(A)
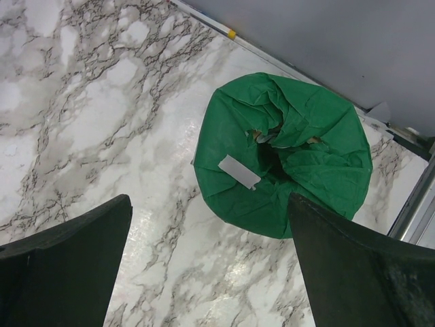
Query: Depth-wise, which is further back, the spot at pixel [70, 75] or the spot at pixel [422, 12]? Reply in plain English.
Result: Of the spot at pixel [70, 75] and the spot at pixel [422, 12], the one with the larger depth is the spot at pixel [70, 75].
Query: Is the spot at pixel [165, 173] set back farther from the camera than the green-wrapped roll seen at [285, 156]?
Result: Yes.
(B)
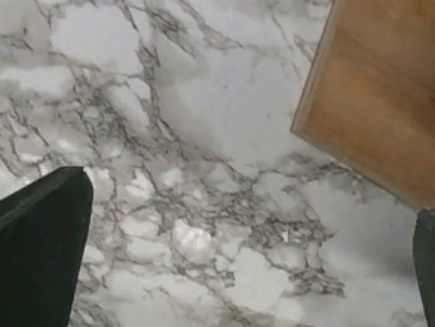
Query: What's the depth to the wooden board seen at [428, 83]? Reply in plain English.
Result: The wooden board seen at [428, 83] appears at a camera distance of 519 millimetres.
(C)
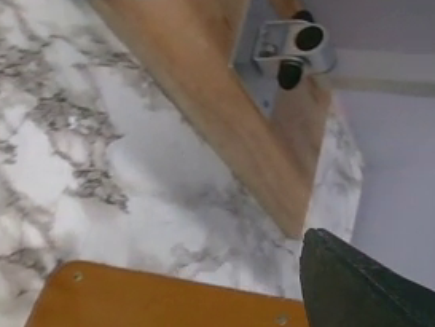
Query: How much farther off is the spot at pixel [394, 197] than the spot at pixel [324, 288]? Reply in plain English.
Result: The distance from the camera to the spot at pixel [394, 197] exceeds that to the spot at pixel [324, 288] by 894 millimetres.
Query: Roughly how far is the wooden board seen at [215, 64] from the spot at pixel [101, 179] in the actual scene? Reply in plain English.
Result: The Euclidean distance from the wooden board seen at [215, 64] to the spot at pixel [101, 179] measures 166 millimetres.
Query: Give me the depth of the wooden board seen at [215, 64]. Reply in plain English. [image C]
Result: The distance between the lens and the wooden board seen at [215, 64] is 540 millimetres.
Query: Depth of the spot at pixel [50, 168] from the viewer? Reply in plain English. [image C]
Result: The spot at pixel [50, 168] lies at roughly 385 millimetres from the camera.
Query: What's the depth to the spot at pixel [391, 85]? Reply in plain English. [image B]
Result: The depth of the spot at pixel [391, 85] is 489 millimetres.
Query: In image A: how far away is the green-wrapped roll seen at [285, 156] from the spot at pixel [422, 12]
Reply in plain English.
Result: The Euclidean distance from the spot at pixel [422, 12] to the green-wrapped roll seen at [285, 156] measures 134 millimetres.
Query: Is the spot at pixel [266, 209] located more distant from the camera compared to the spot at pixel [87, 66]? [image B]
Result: Yes.
